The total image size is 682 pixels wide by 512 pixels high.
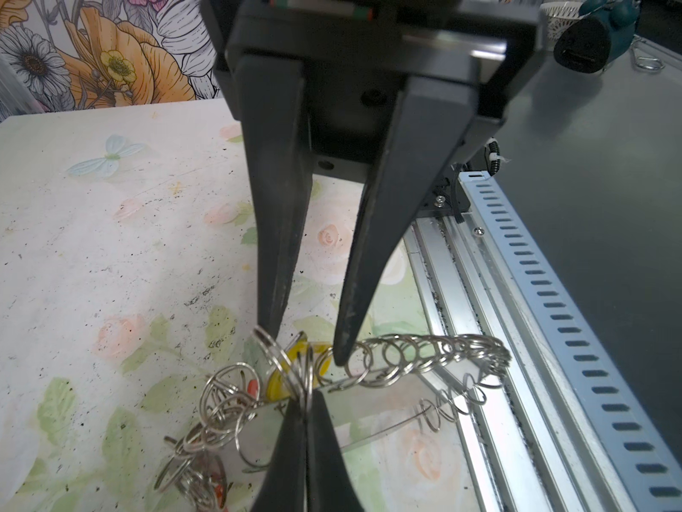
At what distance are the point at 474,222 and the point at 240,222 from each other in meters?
0.268

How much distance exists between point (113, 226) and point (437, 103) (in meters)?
0.399

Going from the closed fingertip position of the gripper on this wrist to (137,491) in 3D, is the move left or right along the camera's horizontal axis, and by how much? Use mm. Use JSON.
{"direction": "left", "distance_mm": 127}

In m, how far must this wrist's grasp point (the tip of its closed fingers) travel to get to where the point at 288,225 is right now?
0.058

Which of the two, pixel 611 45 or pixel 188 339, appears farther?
pixel 611 45

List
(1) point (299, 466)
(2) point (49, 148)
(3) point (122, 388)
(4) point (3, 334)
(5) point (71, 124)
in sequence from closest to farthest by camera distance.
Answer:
(1) point (299, 466), (3) point (122, 388), (4) point (3, 334), (2) point (49, 148), (5) point (71, 124)

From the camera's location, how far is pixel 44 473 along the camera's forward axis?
7.34 inches

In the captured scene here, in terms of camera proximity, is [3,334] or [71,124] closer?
[3,334]

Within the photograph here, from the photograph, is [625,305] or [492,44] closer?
[492,44]

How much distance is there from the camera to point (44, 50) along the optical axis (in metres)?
0.492

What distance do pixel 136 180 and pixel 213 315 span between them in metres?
0.260

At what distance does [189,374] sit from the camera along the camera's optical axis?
0.230 m

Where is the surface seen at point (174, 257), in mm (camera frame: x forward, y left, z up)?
(301, 187, -2)

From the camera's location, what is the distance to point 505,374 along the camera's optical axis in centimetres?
24.1

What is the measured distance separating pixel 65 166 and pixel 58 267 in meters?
0.217

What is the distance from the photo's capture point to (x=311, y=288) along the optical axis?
283mm

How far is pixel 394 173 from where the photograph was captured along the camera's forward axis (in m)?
0.079

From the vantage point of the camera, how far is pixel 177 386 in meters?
0.225

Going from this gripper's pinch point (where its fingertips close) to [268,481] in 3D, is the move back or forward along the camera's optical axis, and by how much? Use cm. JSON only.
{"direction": "back", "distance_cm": 3.3}

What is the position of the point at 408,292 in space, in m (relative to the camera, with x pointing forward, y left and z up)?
(0.287, -0.063, -0.032)

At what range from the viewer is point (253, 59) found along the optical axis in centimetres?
7.4

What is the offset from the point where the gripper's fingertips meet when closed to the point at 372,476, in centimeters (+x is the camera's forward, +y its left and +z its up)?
(10.5, -3.2, -8.9)

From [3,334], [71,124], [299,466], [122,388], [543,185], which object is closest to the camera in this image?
[299,466]

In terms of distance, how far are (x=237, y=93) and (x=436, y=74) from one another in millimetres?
53

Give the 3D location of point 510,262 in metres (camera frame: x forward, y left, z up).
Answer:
(0.308, -0.165, -0.006)

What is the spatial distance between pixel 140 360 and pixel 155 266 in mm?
98

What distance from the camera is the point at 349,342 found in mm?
89
